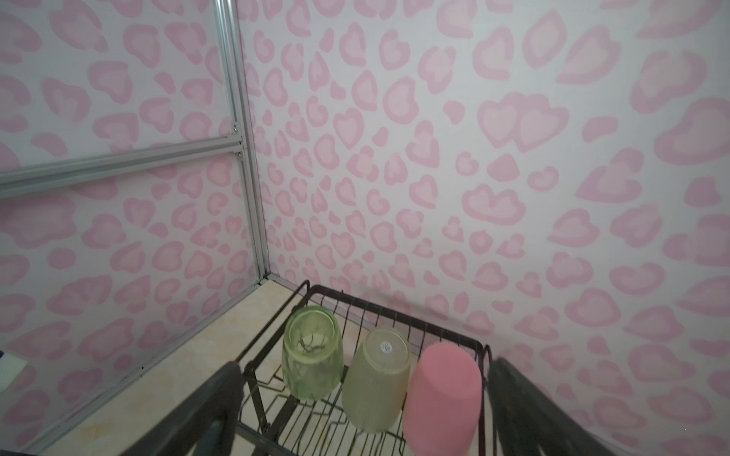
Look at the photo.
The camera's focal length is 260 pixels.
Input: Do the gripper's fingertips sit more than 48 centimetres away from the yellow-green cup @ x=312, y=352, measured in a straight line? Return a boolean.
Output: false
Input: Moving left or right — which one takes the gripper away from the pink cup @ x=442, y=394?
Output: left
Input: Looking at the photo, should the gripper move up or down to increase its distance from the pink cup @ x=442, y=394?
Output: up
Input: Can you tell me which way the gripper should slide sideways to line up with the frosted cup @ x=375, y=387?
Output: right
